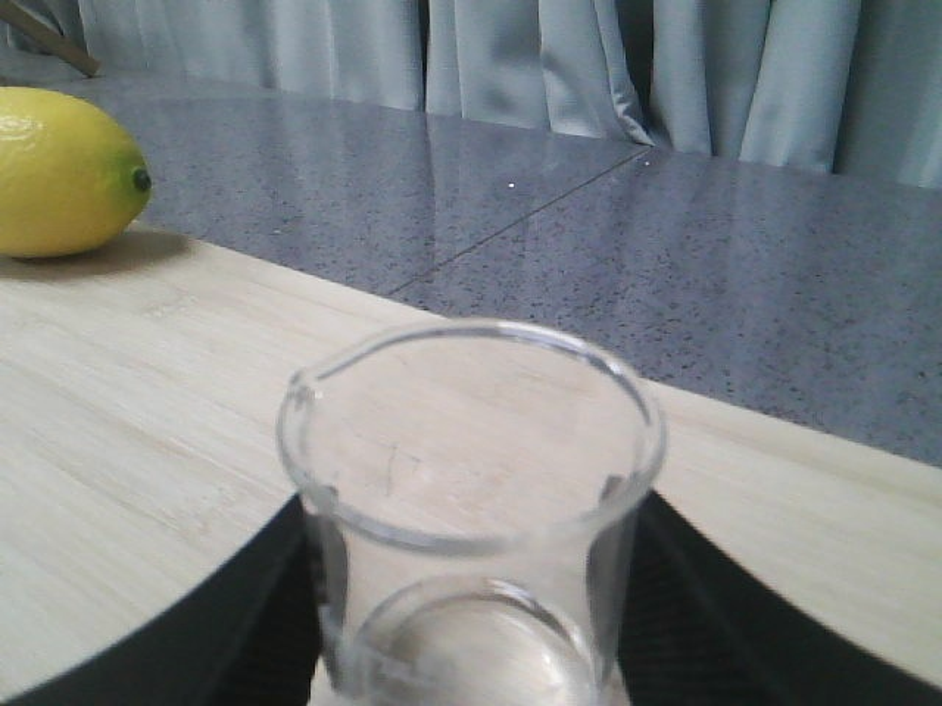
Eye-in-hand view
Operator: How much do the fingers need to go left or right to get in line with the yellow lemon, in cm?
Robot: left 13.8 cm
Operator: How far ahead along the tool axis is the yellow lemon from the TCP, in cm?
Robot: 16.1 cm
